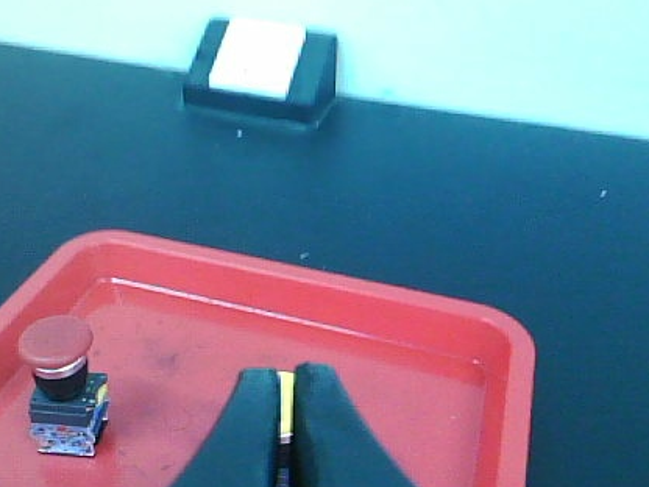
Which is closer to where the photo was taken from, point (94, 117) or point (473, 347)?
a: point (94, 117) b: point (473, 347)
b
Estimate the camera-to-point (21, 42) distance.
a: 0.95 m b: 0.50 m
a
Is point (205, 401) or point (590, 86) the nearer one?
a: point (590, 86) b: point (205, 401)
b
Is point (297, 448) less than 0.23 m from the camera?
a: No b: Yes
b
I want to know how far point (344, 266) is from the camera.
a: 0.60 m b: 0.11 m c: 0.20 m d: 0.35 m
a
